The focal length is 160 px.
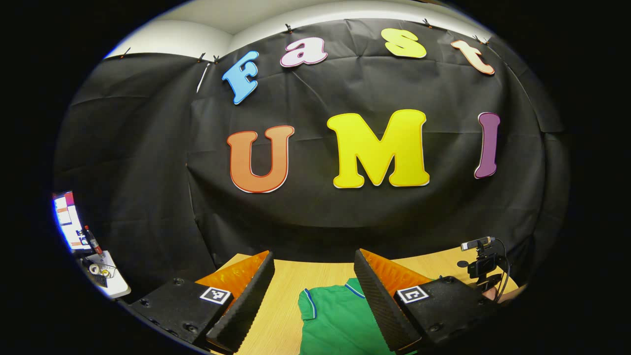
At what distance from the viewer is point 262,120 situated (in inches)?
23.02

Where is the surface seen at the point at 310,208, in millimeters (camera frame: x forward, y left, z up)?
(556, 19, -128)

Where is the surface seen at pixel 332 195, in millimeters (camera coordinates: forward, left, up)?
(535, -58, -70)

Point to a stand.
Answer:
(481,261)

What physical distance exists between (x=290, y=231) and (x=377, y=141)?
19.22 inches

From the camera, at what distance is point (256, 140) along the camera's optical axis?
0.594 m

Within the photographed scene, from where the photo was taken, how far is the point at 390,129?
448mm

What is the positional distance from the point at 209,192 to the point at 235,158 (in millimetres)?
241

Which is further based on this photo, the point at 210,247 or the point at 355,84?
the point at 210,247

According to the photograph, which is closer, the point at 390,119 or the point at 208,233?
the point at 390,119

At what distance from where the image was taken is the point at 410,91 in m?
0.399

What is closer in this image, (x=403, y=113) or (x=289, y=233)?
(x=403, y=113)

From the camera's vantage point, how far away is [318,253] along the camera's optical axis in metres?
0.576

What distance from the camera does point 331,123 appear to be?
50.6cm

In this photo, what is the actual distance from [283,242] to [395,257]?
18.49 inches

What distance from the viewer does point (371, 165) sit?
481mm

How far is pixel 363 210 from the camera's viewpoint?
1.677 feet

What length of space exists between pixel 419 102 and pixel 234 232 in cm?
98.2
